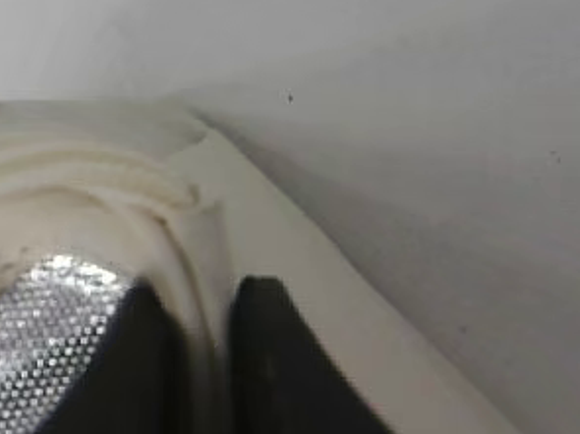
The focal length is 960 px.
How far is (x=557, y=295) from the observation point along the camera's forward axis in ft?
0.771

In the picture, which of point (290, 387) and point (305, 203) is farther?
point (305, 203)

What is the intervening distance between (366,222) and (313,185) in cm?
1.6

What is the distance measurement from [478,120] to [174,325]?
141mm

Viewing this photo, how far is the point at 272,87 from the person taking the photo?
9.46 inches

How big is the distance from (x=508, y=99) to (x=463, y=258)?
40 mm

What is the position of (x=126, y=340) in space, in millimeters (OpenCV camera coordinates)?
(-17, 13, 98)

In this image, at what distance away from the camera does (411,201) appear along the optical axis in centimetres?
23.8

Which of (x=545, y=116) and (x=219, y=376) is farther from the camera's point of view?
(x=545, y=116)

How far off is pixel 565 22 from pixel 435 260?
0.208 ft

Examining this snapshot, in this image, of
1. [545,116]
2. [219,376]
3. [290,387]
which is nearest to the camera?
[290,387]

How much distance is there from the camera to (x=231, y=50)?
9.48 inches

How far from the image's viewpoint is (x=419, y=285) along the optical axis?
0.242 meters

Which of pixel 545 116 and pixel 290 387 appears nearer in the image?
pixel 290 387

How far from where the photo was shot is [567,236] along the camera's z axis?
0.232 m

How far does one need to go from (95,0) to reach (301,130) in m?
0.064

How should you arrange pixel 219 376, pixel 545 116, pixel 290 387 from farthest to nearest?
1. pixel 545 116
2. pixel 219 376
3. pixel 290 387

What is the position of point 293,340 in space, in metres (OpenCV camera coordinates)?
(0.000, 0.013, 0.099)

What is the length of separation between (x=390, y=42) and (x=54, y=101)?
0.089 meters

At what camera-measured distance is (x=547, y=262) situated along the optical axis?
0.234m

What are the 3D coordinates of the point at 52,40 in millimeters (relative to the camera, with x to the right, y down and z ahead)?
(-63, -47, 250)

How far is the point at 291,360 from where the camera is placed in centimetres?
9.5

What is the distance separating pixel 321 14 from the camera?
235 mm
